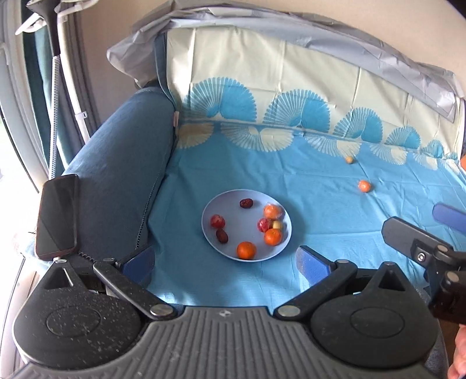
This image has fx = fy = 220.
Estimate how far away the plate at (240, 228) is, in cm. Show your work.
Physical size ≈ 19.7 cm
Opposite edges: (201, 225), (291, 225)
Size in pixels = 291 - 201 = 90 px
Depth = focal length · physical size / size in pixels = 220 · 19.7 / 90 = 48.2 cm
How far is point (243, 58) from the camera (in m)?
0.63
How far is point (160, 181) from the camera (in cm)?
56.1
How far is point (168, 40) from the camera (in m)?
0.58
